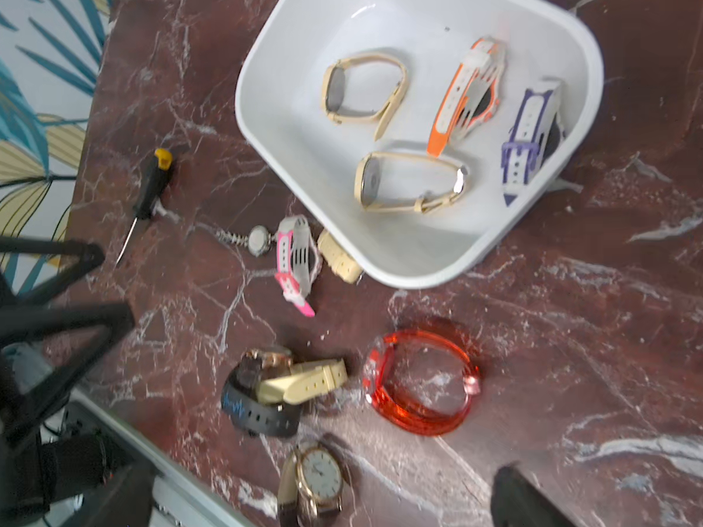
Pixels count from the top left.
(1) Using a depth slice that isolates whichever of the yellow-black screwdriver at column 152, row 194 and the gold watch at column 312, row 485 is nearer, would the slice contain the gold watch at column 312, row 485?
Solution: Yes.
(2) If this were one lens of a stereo pair, which would show the smaller disparity between left and right images: the yellow-black screwdriver at column 152, row 194 or the gold watch at column 312, row 485?
Solution: The yellow-black screwdriver.
(3) To push the yellow-black screwdriver at column 152, row 194 toward the gripper, which side of it should your hand go on, left or right, as seen from the camera?
Solution: Left.
(4) If this camera image were flipped horizontally twice, which side of the yellow-black screwdriver at column 152, row 194 would the gold watch at column 312, row 485 be on: left or right?
Solution: Right.
